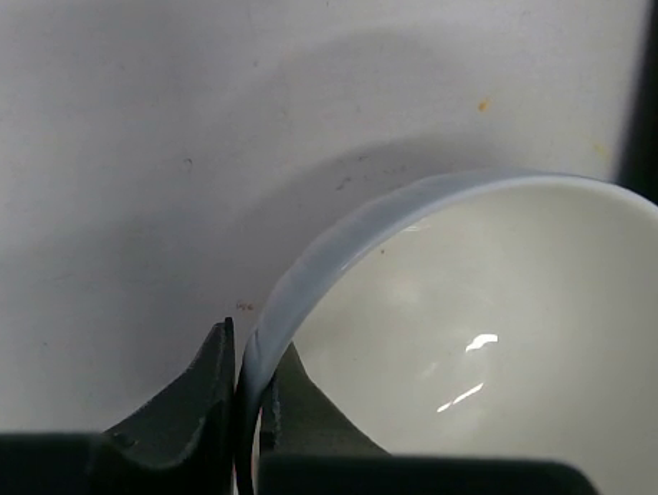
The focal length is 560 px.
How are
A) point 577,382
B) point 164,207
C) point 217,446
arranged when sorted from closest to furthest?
point 217,446 < point 164,207 < point 577,382

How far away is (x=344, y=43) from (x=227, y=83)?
0.04m

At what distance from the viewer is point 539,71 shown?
20.5cm

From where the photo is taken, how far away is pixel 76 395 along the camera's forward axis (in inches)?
5.68

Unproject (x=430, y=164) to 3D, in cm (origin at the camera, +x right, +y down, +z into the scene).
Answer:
(3.3, -2.7, 18.9)

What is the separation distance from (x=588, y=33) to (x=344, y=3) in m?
0.10

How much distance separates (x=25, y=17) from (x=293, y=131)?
7.2cm

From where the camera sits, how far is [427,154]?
0.614 feet

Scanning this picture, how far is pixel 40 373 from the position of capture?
13.8cm

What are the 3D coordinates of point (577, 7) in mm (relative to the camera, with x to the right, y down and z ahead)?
(86, -84, 207)

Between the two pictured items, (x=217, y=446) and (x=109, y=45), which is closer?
(x=217, y=446)

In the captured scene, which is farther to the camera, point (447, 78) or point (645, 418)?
point (447, 78)

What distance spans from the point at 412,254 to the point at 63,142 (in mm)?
97

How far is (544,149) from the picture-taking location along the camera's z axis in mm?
215

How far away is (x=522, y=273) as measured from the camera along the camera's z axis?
0.543 ft

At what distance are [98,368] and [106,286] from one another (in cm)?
2.3

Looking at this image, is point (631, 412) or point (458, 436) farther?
point (458, 436)

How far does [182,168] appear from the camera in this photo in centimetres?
14.6

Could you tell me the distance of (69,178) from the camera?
13.2 centimetres

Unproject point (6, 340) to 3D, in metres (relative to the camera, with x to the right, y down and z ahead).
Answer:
(-0.081, 0.023, 0.132)

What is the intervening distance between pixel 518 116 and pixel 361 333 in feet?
0.32

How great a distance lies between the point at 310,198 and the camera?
0.17 meters

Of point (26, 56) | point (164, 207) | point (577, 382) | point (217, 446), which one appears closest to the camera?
point (217, 446)
